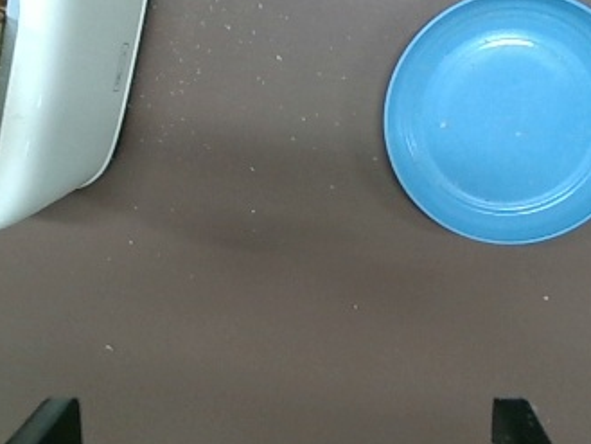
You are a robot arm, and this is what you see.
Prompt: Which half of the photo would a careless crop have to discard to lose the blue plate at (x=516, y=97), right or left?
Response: right

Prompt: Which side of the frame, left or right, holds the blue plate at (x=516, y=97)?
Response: right

